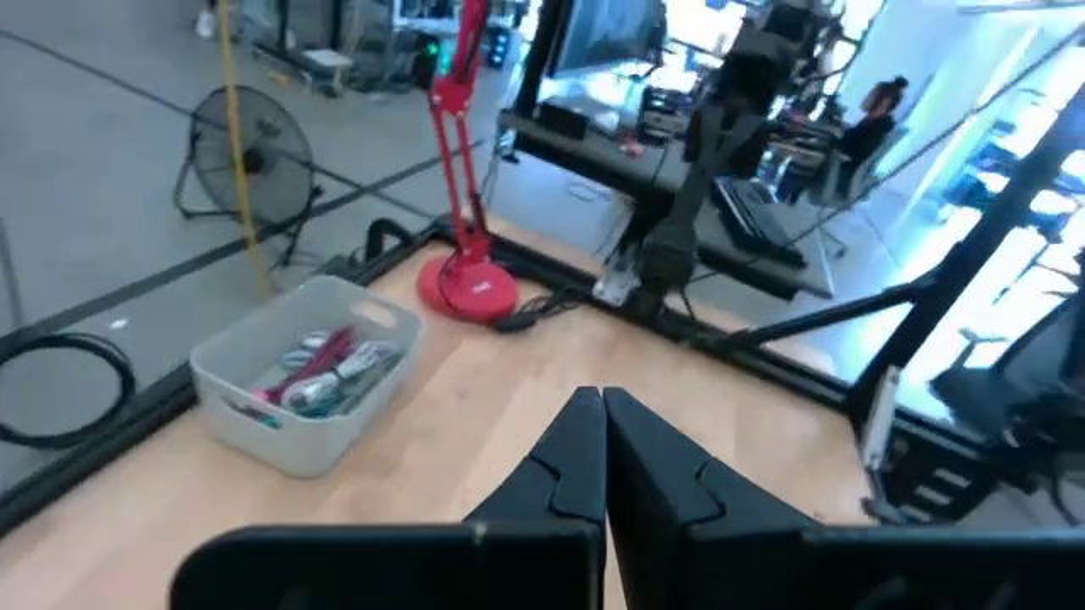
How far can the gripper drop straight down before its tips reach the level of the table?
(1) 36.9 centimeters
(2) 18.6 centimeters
1
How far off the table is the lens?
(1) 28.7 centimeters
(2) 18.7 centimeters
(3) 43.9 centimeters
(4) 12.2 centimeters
3
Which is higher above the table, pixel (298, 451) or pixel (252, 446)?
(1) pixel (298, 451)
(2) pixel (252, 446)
1
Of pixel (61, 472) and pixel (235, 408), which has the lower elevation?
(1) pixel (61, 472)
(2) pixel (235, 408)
1
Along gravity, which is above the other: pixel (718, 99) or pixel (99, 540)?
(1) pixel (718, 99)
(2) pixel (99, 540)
1
